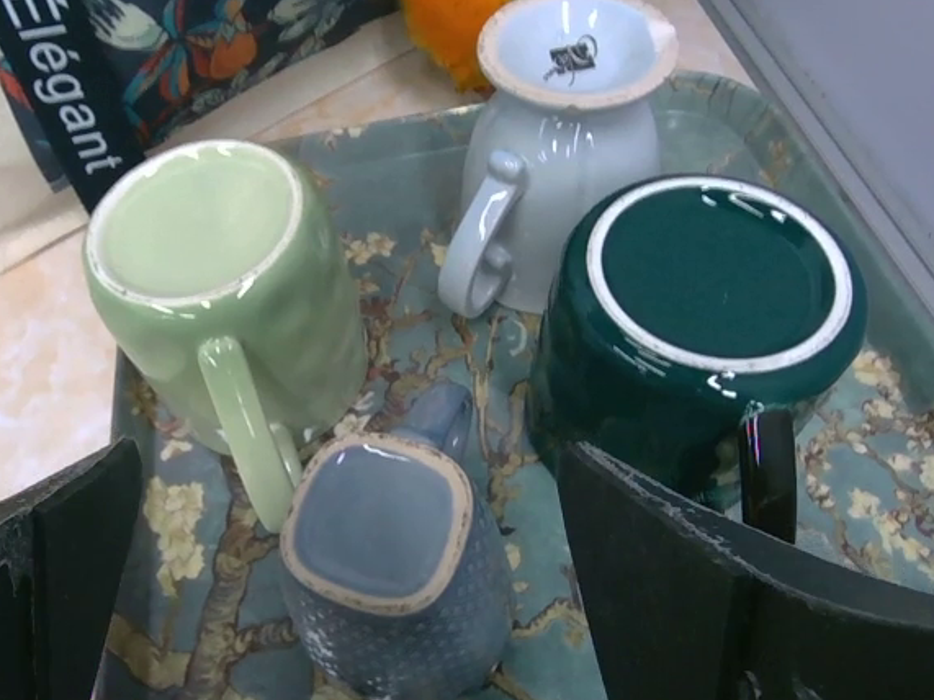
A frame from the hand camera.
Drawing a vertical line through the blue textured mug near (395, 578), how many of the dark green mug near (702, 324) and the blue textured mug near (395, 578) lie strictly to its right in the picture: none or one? One
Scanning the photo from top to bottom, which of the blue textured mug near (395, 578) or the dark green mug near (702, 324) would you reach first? The dark green mug
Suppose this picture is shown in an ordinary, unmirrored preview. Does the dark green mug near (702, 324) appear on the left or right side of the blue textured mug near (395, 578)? Right
